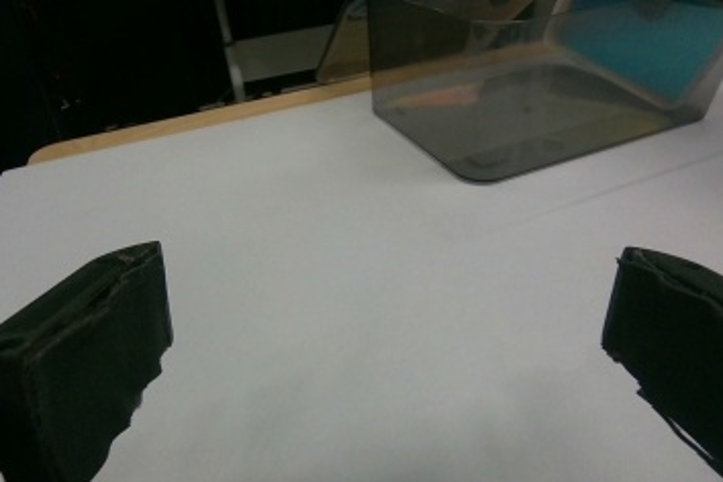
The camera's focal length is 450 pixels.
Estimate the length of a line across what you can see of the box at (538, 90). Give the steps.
Real size ≈ 25.6 cm
Edges: (372, 90), (715, 90)
Size in pixels = 715 - 372 = 343 px
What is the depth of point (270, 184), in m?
0.316
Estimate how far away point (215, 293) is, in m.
0.233
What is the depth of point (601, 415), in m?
0.165
